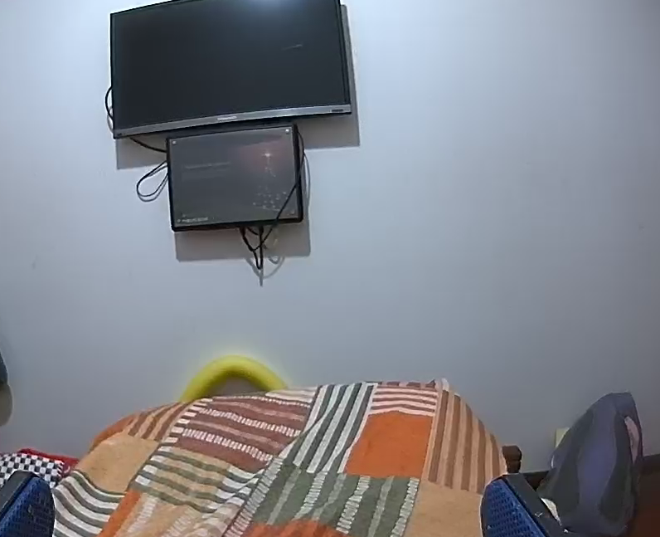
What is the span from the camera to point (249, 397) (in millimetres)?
886

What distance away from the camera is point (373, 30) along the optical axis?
151.3 cm

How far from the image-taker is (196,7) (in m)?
1.43

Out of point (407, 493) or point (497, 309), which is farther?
point (497, 309)

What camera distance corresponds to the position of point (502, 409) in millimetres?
1608

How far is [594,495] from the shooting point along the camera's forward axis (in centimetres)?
127.9

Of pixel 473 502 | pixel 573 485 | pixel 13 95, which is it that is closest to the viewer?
pixel 473 502

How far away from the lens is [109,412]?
5.255ft

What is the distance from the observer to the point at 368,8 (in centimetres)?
150.7

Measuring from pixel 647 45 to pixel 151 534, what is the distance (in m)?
2.09

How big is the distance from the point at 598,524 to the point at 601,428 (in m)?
0.30

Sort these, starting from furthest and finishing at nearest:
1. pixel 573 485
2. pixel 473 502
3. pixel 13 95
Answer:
pixel 13 95 > pixel 573 485 > pixel 473 502

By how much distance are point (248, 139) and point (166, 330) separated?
0.66 m

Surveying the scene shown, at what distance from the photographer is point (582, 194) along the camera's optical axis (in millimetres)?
1555

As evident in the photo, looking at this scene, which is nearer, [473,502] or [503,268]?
[473,502]

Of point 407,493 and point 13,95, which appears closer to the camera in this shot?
point 407,493

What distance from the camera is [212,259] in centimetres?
156.7

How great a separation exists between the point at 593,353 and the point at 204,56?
158.5 centimetres

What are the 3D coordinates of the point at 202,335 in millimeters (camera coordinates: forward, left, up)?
(1585, 404, -211)

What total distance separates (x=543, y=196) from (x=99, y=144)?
1.45 m

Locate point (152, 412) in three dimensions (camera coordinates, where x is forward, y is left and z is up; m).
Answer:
(0.808, 0.299, -0.242)

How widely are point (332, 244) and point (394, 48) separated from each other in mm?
660

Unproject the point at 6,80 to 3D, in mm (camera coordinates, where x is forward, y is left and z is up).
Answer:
(1508, 1135, 734)
